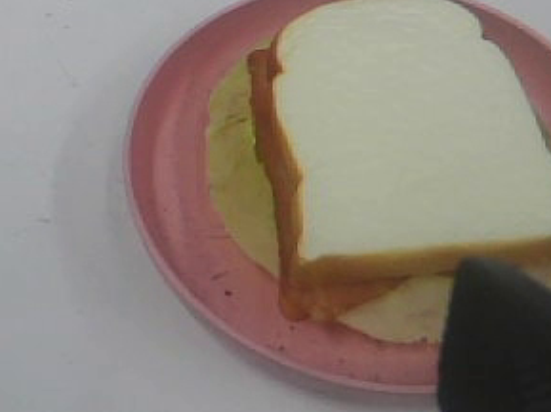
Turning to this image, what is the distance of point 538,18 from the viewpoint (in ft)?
1.63

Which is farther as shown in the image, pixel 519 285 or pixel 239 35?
pixel 239 35

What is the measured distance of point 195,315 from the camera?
39.7 centimetres

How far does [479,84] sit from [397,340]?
0.358 feet

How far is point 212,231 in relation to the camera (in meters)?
0.41

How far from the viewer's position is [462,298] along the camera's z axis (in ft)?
0.40

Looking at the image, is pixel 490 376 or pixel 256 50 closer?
pixel 490 376

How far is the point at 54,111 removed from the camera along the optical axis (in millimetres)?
453

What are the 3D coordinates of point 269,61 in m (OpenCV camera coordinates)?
(-0.002, -0.062, 0.414)

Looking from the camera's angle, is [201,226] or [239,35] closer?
[201,226]

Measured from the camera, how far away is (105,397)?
376 millimetres

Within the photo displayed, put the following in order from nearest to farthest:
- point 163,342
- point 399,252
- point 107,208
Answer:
point 399,252 < point 163,342 < point 107,208

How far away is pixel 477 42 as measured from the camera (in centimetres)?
41.5

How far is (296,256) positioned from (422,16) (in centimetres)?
13.3

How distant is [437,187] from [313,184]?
0.05 metres

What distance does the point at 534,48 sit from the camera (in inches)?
17.68

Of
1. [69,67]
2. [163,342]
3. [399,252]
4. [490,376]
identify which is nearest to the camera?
[490,376]

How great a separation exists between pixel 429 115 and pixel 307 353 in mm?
106

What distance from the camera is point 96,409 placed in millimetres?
374

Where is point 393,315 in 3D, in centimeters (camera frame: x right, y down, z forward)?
(4.4, 4.1, 38.1)

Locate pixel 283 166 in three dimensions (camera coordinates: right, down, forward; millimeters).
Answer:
(3, -16, 385)

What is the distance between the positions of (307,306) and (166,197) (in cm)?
8.3

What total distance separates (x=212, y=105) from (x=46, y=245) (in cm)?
9.8
